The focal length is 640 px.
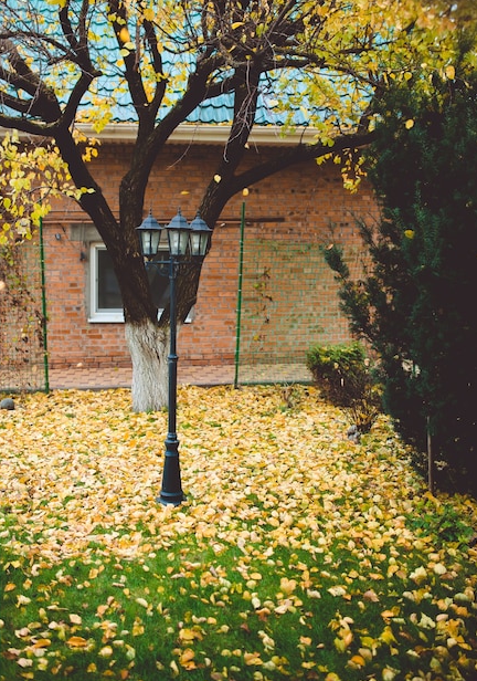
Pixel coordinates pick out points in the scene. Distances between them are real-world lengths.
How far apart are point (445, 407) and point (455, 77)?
2.34 meters

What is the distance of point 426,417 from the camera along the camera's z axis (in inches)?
195

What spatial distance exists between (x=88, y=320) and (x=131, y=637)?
7.25 metres

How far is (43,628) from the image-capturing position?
3537mm

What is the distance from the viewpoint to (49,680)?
10.2 ft

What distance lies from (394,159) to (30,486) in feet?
13.3

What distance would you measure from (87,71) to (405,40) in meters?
3.10

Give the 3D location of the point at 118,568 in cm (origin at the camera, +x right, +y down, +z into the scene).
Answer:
(-80, 151, 422)

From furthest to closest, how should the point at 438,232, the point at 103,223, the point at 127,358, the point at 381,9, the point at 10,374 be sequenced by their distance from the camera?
the point at 127,358, the point at 10,374, the point at 103,223, the point at 381,9, the point at 438,232

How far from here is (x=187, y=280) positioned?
7692 millimetres

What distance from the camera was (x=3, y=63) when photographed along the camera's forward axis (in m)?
7.00

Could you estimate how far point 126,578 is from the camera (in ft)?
13.4

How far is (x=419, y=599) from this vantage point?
386 cm

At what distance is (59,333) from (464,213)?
7407mm

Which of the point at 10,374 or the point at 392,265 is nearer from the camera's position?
the point at 392,265

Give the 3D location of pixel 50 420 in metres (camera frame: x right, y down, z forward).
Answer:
(-2.21, 0.94, 7.47)

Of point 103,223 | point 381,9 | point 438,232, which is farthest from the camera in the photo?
point 103,223

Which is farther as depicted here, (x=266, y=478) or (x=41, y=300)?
(x=41, y=300)

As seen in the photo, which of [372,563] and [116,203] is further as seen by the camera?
[116,203]

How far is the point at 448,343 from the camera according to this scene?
4406mm

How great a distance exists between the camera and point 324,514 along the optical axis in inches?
199

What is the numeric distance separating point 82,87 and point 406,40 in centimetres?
322

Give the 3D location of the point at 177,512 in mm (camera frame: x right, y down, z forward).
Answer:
(-490, 1371, 5078)
